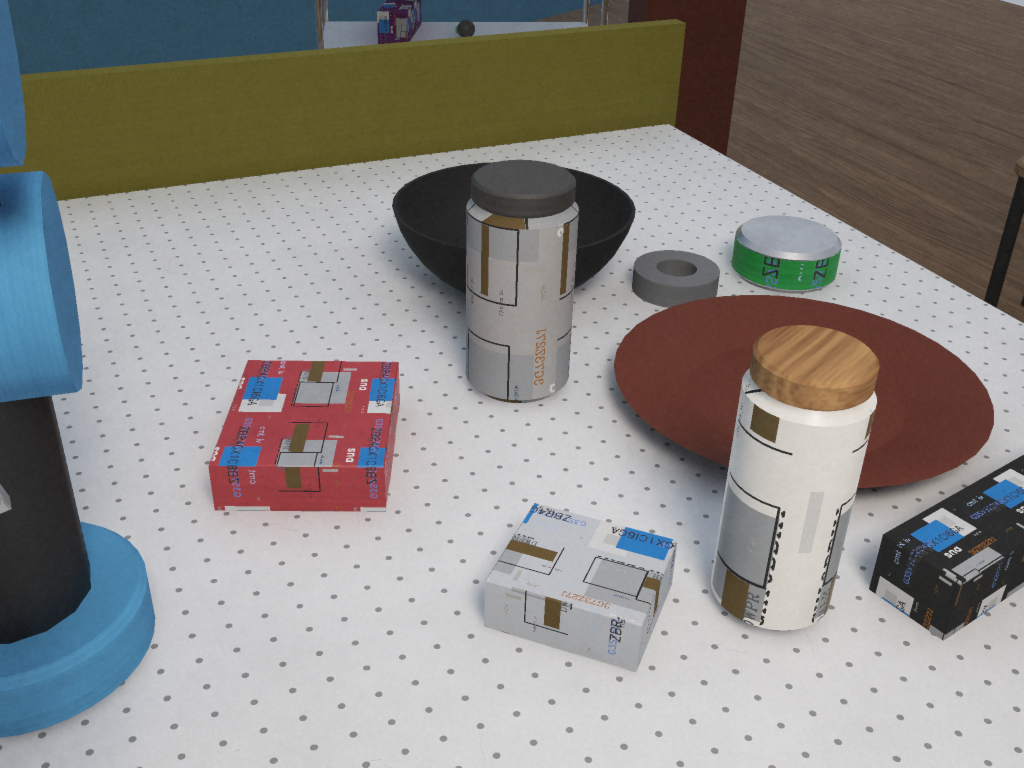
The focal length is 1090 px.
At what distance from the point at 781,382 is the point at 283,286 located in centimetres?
49.2

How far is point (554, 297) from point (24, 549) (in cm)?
34.5

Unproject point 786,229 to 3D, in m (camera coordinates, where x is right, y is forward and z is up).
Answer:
(0.225, 0.895, 0.127)

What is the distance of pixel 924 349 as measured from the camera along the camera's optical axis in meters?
0.764

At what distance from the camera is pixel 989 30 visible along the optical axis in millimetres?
5151

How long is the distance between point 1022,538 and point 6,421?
478 millimetres

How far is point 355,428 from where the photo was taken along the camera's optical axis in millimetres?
633

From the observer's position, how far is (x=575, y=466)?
0.661 m

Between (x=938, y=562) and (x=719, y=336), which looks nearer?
(x=938, y=562)

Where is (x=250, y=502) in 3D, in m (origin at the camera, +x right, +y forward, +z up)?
(-0.147, 0.612, -0.066)

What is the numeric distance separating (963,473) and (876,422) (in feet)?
0.208

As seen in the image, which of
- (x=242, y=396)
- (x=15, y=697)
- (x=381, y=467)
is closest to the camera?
(x=15, y=697)

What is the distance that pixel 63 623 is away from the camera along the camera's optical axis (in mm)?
488

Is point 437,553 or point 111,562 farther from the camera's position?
point 437,553

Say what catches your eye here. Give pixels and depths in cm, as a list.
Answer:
- box (581, 586): 52.3 cm

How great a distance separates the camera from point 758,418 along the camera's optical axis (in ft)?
1.604

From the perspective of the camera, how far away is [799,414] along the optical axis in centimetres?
47.7

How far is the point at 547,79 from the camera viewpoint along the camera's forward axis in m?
1.152
